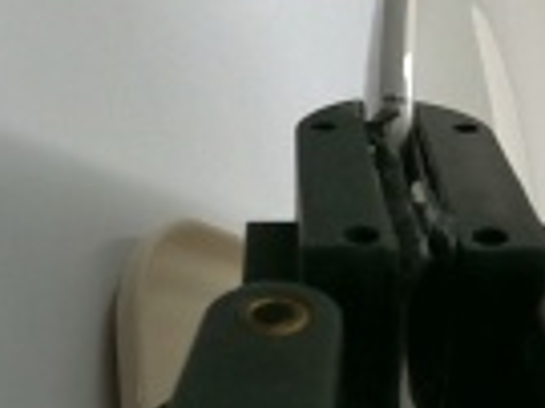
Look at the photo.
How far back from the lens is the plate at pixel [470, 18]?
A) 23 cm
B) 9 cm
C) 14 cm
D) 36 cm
A)
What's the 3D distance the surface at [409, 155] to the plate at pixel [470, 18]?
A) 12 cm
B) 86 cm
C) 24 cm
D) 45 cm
A)
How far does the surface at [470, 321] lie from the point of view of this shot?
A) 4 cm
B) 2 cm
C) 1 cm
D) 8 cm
D)
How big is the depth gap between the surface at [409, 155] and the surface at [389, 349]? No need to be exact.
3 cm
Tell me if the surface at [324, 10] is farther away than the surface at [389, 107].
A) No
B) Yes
B)
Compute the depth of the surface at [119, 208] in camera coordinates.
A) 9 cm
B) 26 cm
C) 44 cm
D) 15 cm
B)
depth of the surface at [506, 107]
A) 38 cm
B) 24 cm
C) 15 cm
B)
